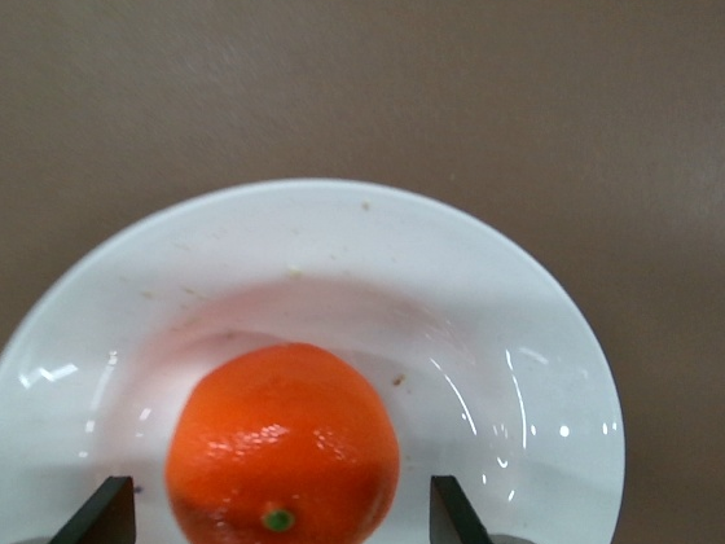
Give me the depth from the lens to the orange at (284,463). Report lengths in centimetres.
14.0 centimetres
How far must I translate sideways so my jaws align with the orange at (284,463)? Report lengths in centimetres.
0.2 centimetres to the right
